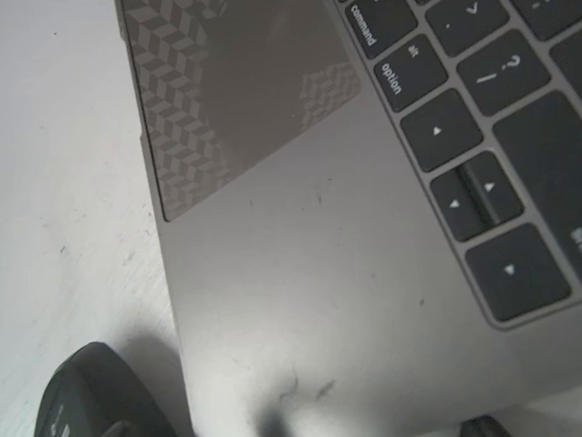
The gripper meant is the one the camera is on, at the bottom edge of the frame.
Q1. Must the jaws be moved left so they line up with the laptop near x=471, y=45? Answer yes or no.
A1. no

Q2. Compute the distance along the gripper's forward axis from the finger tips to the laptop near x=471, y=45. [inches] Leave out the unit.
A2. 1.8

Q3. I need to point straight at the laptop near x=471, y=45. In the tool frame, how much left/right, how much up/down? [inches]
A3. 2.1 to the right; 2.9 up

